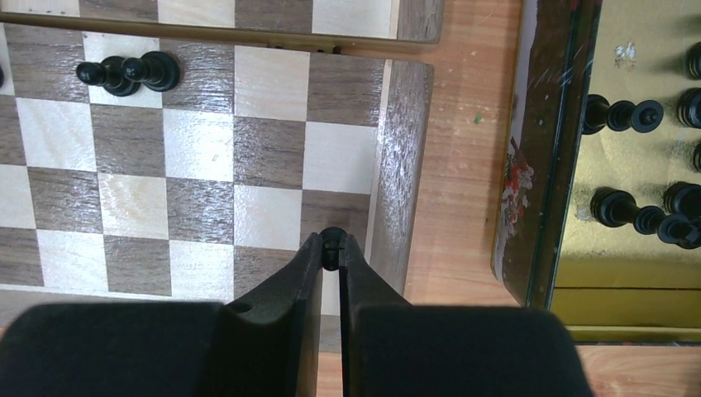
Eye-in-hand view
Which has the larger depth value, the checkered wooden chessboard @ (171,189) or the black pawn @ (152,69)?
The checkered wooden chessboard, by depth.
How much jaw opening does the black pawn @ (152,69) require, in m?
I'd put it at 0.020 m.
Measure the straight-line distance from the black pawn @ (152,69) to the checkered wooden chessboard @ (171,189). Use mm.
About 51 mm, straight-line.
